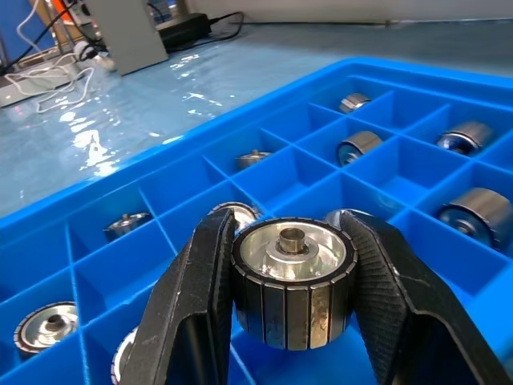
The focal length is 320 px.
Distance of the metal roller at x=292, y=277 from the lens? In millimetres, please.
75 millimetres

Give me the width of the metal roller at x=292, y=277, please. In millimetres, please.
29 millimetres

